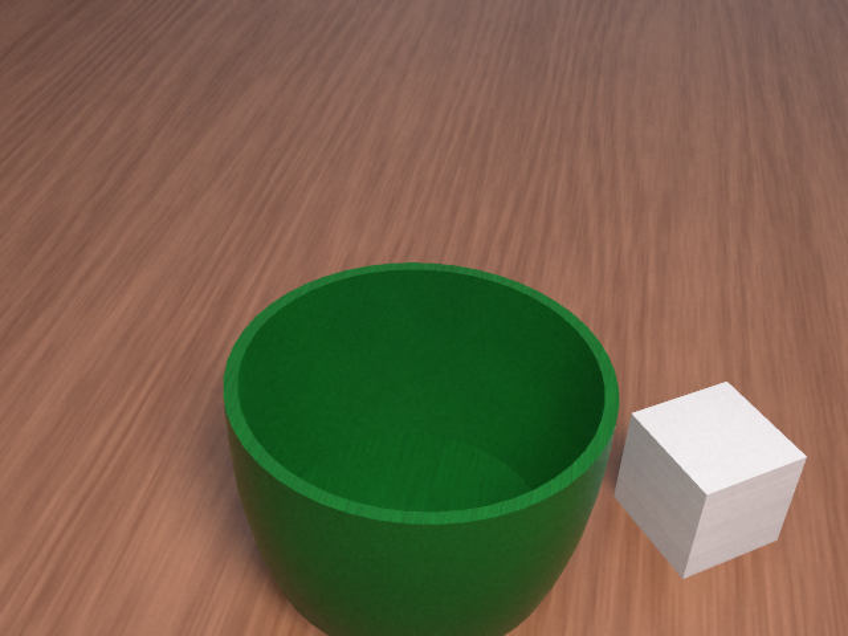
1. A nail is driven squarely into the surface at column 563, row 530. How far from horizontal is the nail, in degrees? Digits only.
3
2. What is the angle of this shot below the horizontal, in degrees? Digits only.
38
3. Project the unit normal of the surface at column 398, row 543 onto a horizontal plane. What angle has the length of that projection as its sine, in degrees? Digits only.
89
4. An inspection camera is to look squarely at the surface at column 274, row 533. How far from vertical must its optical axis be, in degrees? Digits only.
86
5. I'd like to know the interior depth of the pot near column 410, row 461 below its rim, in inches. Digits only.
3.0
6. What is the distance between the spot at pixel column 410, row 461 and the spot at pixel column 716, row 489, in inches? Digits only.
4.8
